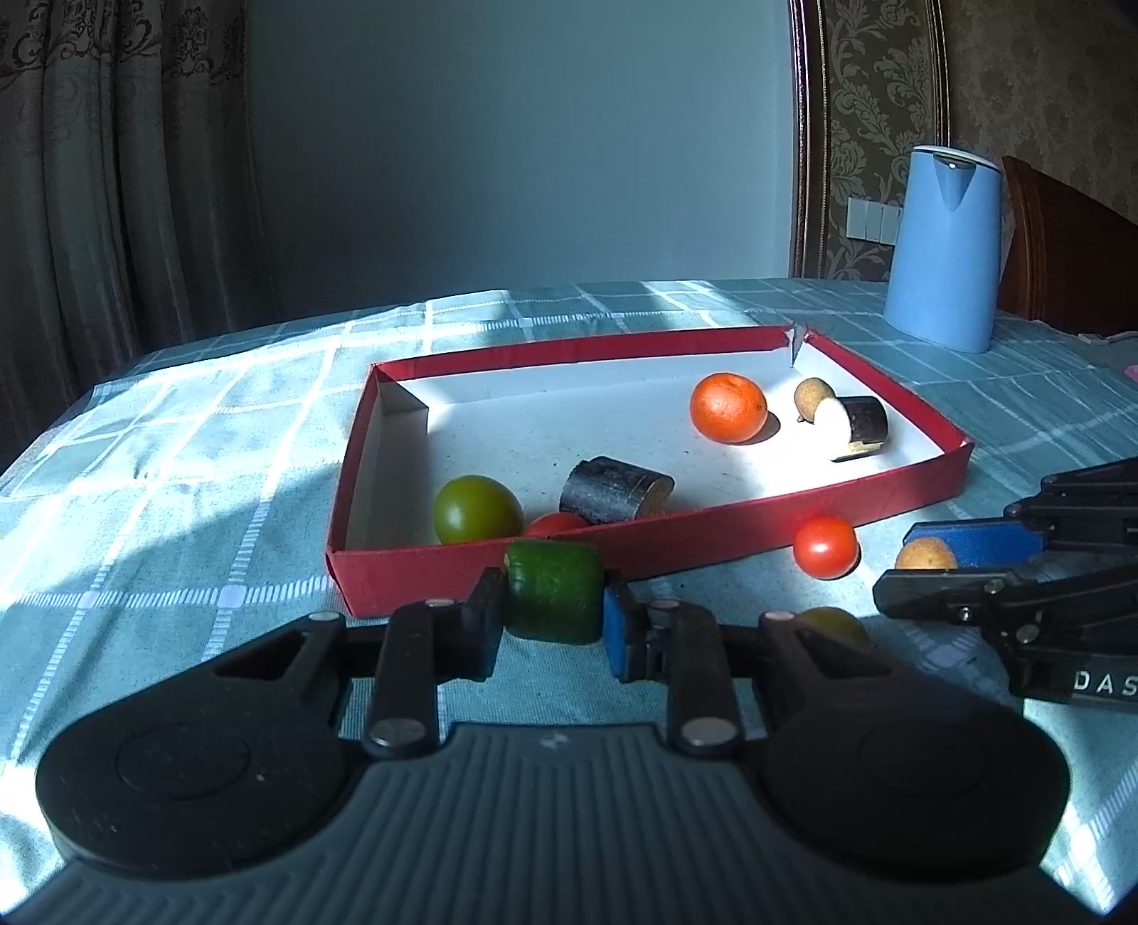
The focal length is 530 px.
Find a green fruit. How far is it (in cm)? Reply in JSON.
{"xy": [476, 509], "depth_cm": 19.8}
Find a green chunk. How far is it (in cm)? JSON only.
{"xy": [555, 579], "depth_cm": 13.5}
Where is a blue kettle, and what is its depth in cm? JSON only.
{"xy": [942, 290], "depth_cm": 45.8}
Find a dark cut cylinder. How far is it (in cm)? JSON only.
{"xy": [602, 489], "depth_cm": 20.4}
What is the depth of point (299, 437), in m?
0.31
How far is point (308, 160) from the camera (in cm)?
100.3
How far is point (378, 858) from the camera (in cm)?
3.8
